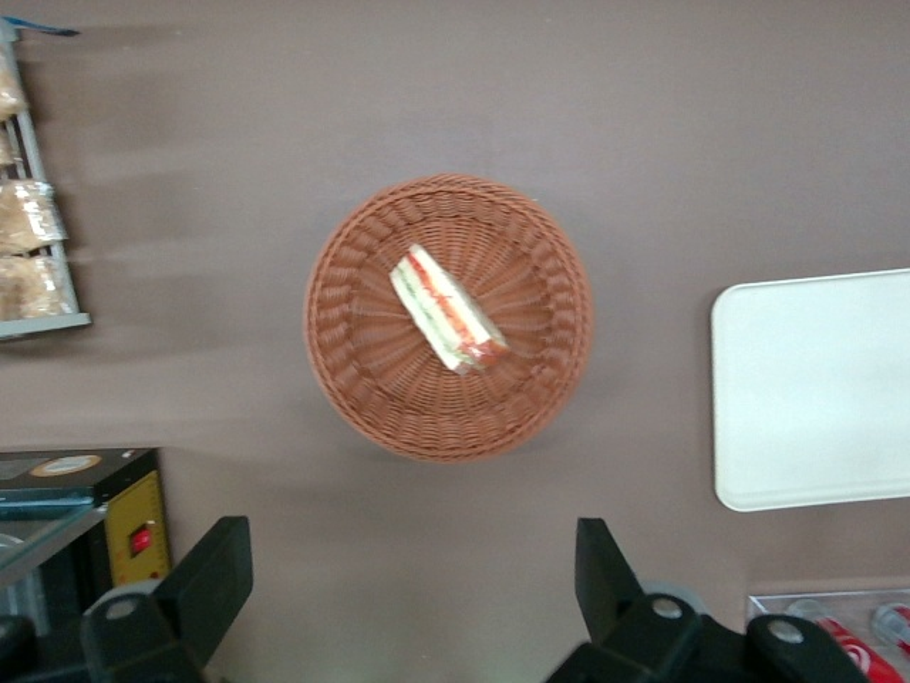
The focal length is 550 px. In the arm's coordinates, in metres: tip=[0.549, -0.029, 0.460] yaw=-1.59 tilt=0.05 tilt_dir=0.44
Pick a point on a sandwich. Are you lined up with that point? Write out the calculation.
Sandwich: pixel (445, 310)
Where the gripper would land: (451, 363)
Offset right in the image ≈ -0.005 m
Offset up in the image ≈ 0.045 m
Image right, in the arm's axes = (cos(yaw), sin(yaw)) = (cos(-1.59), sin(-1.59)) = (-0.019, -1.000)
Image up, in the arm's axes = (-sin(yaw), cos(yaw)) = (1.000, -0.019)
Move = offset right × image right + offset up × image up = -0.005 × (-0.019, -1.000) + 0.045 × (1.000, -0.019) = (0.045, 0.004) m
Goal = tip + move = (0.549, -0.029) + (0.045, 0.004) = (0.594, -0.025) m
Length of the move = √(0.045² + 0.004²) = 0.045 m
Lined up (within 0.02 m)? 0.045 ≥ 0.02, so no
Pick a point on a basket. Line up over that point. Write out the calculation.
Basket: pixel (357, 384)
Where the gripper would land: (451, 363)
Offset right in the image ≈ -0.105 m
Offset up in the image ≈ -0.038 m
Image right, in the arm's axes = (cos(yaw), sin(yaw)) = (cos(-1.59), sin(-1.59)) = (-0.019, -1.000)
Image up, in the arm's axes = (-sin(yaw), cos(yaw)) = (1.000, -0.019)
Move = offset right × image right + offset up × image up = -0.105 × (-0.019, -1.000) + (-0.038) × (1.000, -0.019) = (-0.036, 0.106) m
Goal = tip + move = (0.549, -0.029) + (-0.036, 0.106) = (0.513, 0.077) m
Length of the move = √((-0.036)² + 0.106²) = 0.112 m
Lined up before moving (within 0.02 m)? 0.112 ≥ 0.02, so no
